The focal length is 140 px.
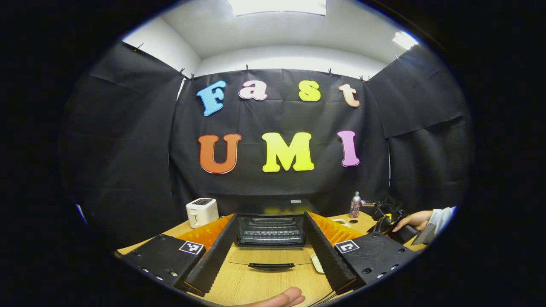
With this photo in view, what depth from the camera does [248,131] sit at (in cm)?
88.5

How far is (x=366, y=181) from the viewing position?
0.77 m

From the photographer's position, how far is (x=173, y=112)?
31.39 inches

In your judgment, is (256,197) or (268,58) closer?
(256,197)

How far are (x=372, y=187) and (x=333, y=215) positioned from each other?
0.36m

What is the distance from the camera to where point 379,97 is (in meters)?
0.79

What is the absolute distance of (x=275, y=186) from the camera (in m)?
0.79

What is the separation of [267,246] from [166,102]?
1.18m

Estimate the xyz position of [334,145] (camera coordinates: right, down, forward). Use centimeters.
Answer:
(41.9, -8.0, 83.5)

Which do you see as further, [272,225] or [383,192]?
[383,192]

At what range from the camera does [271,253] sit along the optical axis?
38.2 centimetres

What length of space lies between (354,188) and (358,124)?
20.53 inches

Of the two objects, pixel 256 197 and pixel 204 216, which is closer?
pixel 204 216

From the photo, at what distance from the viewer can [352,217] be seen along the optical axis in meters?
0.58

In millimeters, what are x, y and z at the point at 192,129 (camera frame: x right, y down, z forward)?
(-570, -217, 856)

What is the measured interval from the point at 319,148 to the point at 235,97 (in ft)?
2.42

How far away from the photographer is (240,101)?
0.92m
